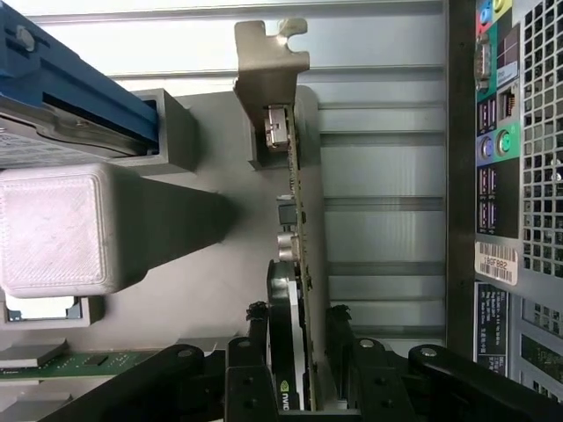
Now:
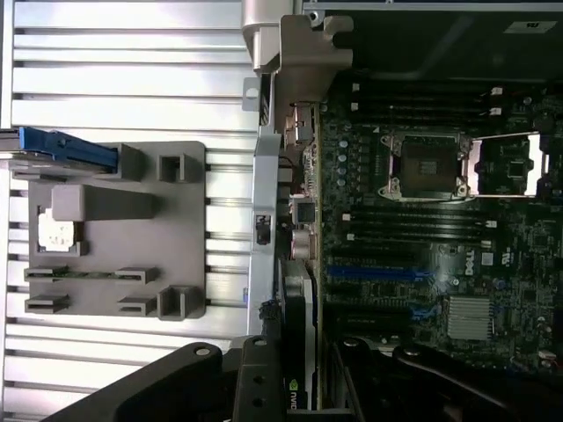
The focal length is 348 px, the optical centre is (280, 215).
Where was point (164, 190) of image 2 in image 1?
[240, 185]
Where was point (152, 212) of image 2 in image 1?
[220, 229]
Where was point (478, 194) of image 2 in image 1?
out of view
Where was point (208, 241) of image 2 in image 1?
[332, 280]
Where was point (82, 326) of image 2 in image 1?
out of view
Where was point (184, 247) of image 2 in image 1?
hidden
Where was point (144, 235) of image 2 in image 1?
[210, 274]
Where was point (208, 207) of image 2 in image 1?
[330, 216]
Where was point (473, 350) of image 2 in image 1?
out of view
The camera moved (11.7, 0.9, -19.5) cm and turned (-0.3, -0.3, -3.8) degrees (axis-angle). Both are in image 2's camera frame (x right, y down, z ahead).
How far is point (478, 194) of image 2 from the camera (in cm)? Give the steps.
In image 1: out of view, so can't triangulate
Depth ≈ 35.5 cm
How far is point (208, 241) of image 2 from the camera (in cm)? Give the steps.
In image 1: (332, 280)
Lens distortion: small
Corrected for the turn = (332, 280) rotated by (0.3, 0.3, 3.8) degrees = (329, 282)
Shift in x = 329 − 208 = 121 px
Pixels from centre = 329 − 280 = 49 px
Depth = (focal length × move right − pixels from centre × move ahead) / shift = (348 × 11.7 − 49 × (-19.5)) / 121 = (4071.6 − (-955.5)) / 121 = 5027.1 / 121 = 41.5 cm
